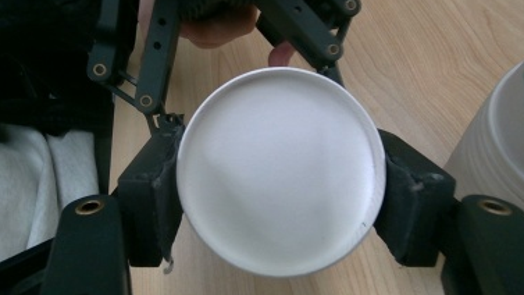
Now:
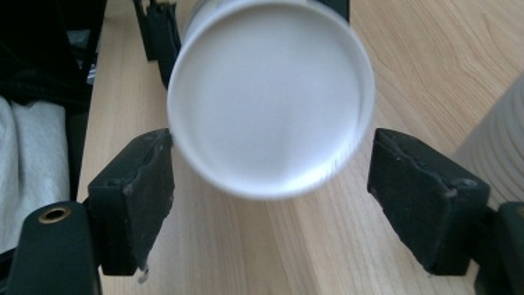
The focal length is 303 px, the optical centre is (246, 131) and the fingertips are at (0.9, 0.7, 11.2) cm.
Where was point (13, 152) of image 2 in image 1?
[51, 184]
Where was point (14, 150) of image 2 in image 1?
[52, 182]
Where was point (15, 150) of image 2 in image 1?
[53, 182]
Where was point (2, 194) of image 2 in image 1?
[44, 224]
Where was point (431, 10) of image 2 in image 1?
[430, 11]
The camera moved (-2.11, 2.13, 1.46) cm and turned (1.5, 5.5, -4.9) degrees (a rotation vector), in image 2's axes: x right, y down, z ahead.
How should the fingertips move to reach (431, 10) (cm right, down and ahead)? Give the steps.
Match in image 1: (430, 11)
Lens distortion: small
Corrected for the turn = (430, 11) rotated by (-1.5, -5.5, 4.9) degrees = (399, 40)
Disparity in x = 399 - 431 = -32 px
Pixels from centre = 399 - 246 = 153 px
Depth = (focal length * move right - pixels from centre * move ahead) / disparity = (303 * (-2.11) - 153 * 1.46) / (-32) = (-639.33 - 223.38) / (-32) = -862.71 / (-32) = 27.0 cm
Right of the camera: about 16.7 cm
Down from the camera: about -10.9 cm
From the fingertips = (right, down, depth) - fingertips = (16.7, -10.9, 27.0) - (0.9, 0.7, 11.2) = (15.8, -11.6, 15.8) cm
Between the fingers? no
